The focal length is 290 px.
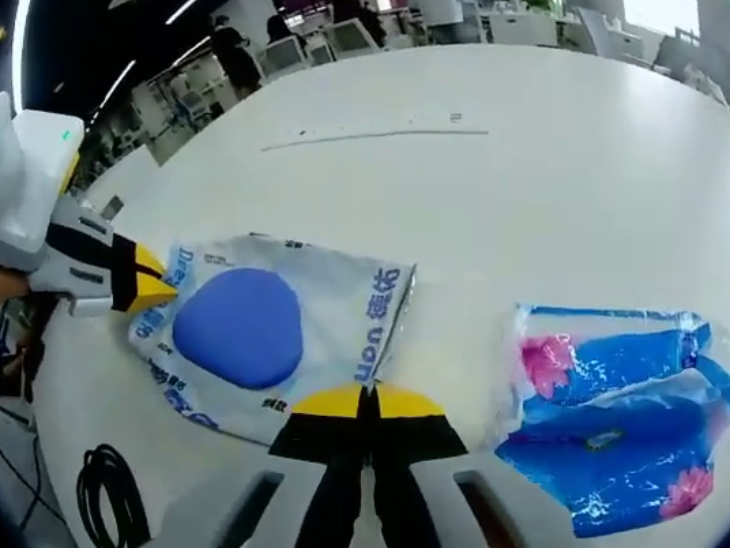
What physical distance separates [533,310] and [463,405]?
0.187 feet

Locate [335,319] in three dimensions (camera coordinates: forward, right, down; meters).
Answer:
(0.147, -0.015, 0.024)

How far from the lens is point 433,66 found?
0.438m

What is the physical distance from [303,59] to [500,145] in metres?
2.578

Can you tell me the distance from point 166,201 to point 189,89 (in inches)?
197.82

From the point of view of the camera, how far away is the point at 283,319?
0.152 meters

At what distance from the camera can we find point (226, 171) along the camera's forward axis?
352mm

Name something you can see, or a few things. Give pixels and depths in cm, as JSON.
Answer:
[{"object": "pouch", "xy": [270, 338], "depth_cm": 14.7}]

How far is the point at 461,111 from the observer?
276 mm

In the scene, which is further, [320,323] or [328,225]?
[328,225]

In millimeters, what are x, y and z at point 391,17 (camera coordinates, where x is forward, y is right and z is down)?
(1751, 230, -2222)

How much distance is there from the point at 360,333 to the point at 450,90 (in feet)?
1.186

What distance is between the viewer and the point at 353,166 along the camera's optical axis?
0.252m

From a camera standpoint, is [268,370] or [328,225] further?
[328,225]

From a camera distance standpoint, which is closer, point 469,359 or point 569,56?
point 469,359

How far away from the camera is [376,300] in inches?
5.71

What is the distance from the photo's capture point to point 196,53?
3209 millimetres

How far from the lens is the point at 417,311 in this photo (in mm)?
146
